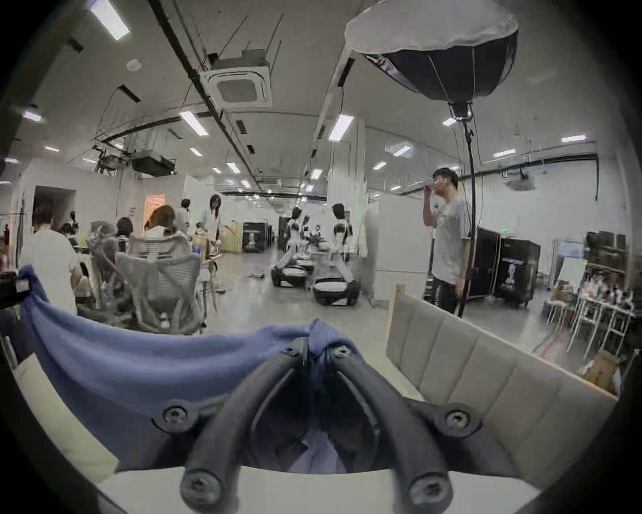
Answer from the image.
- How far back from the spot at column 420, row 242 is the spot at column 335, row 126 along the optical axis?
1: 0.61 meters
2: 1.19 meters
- 1
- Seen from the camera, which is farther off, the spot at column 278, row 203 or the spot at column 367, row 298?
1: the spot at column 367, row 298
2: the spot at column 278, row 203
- 2
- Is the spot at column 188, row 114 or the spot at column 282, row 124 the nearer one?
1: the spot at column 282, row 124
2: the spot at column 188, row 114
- 2
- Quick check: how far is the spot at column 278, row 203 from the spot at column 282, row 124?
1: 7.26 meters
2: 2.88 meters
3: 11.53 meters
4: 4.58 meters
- 2
